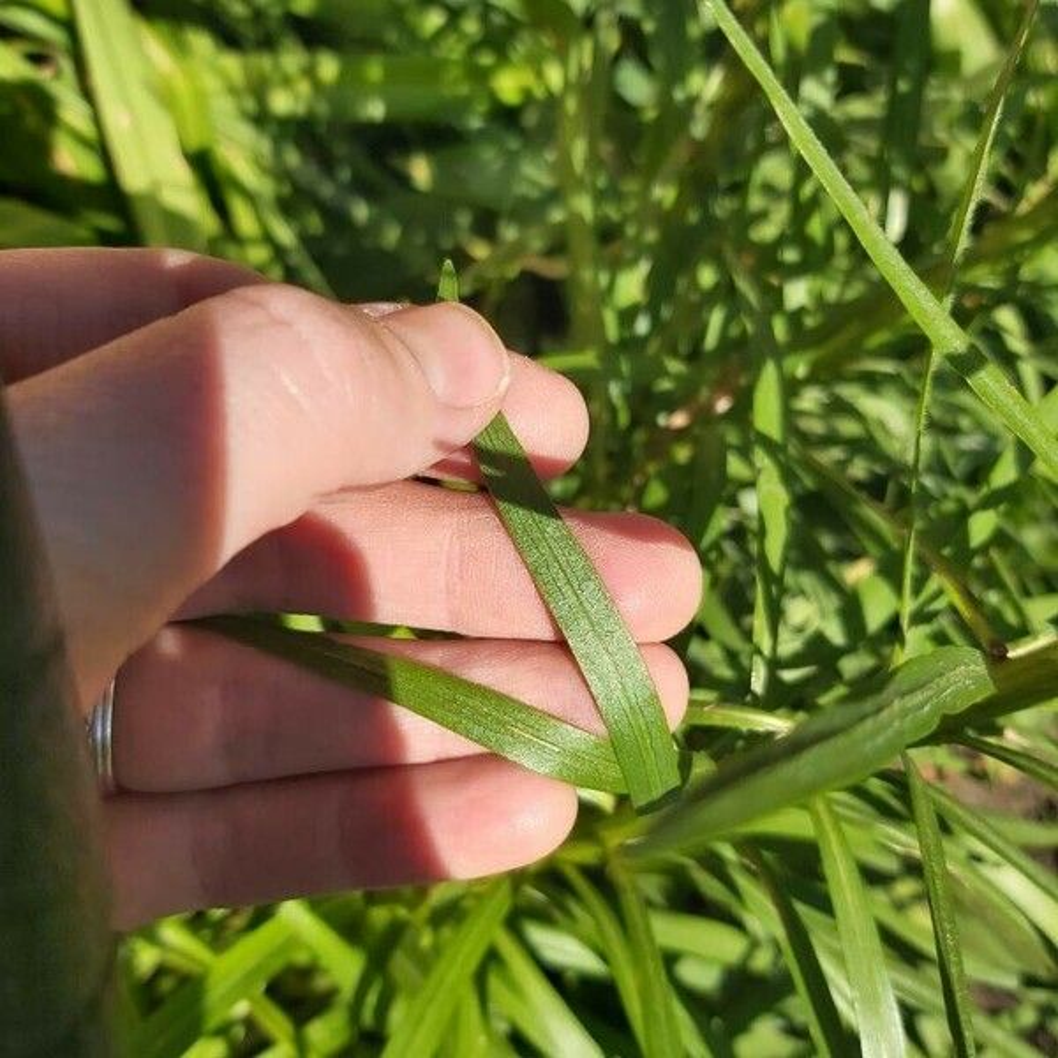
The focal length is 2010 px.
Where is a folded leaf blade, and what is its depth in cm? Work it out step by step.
Pixel: (443, 702)
Edge pixels: (207, 618), (619, 773)
Size in pixels = √((619 − 207)² + (773 − 618)²) = 440 px
True size ≈ 5.9 cm
Depth = focal length × true size / size in pixels = 2010 × 5.9 / 440 = 27.0 cm
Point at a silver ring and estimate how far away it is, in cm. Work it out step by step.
Pixel: (103, 737)
Edge pixels: (104, 792), (106, 685)
Size in pixels = √((106 − 104)² + (792 − 685)²) = 107 px
True size ≈ 1.6 cm
Depth = focal length × true size / size in pixels = 2010 × 1.6 / 107 = 30.1 cm
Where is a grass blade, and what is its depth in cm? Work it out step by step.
Pixel: (581, 605)
Edge pixels: (443, 267), (665, 790)
Size in pixels = √((665 − 443)² + (790 − 267)²) = 568 px
True size ≈ 7.9 cm
Depth = focal length × true size / size in pixels = 2010 × 7.9 / 568 = 28.0 cm
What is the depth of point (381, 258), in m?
0.380
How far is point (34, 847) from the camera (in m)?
0.205
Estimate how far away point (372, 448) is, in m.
0.267
